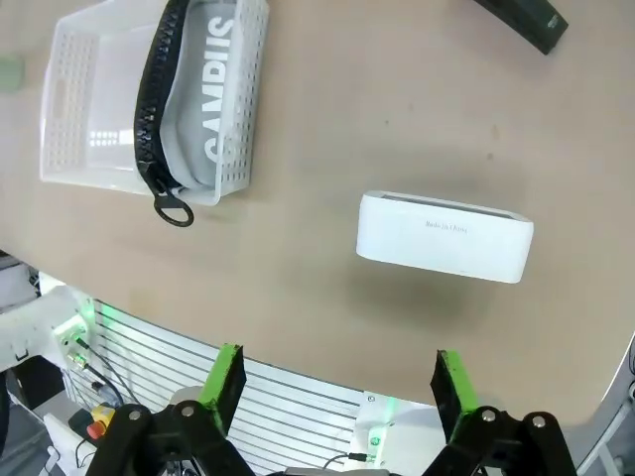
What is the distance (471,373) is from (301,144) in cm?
28.2

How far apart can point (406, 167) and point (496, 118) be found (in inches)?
3.60

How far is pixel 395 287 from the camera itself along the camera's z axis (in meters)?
0.33

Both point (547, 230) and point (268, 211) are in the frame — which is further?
point (268, 211)

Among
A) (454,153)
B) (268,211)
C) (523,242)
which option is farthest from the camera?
(268,211)

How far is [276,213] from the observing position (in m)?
0.36

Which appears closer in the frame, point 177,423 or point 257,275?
point 177,423

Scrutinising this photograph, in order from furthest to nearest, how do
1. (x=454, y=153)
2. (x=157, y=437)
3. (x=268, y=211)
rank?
(x=268, y=211), (x=454, y=153), (x=157, y=437)

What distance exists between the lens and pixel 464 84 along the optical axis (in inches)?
10.49

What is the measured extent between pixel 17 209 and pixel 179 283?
0.53 meters

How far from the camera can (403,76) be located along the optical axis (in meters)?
0.28

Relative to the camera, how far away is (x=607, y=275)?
25.2cm

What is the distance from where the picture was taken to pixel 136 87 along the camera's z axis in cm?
39.3

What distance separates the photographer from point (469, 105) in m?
0.27

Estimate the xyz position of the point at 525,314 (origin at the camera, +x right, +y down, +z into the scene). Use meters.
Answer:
(0.199, 0.061, 0.292)

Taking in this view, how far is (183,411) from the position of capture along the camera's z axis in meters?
0.10

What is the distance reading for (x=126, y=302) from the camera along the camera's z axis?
49.5cm

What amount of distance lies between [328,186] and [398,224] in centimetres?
10.7

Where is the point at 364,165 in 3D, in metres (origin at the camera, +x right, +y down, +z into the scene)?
(0.048, -0.076, 0.317)

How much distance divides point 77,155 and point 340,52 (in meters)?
0.37

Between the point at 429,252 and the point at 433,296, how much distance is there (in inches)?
3.71

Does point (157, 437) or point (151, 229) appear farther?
point (151, 229)

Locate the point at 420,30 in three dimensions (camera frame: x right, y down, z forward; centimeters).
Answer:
(9.5, -19.2, 26.7)
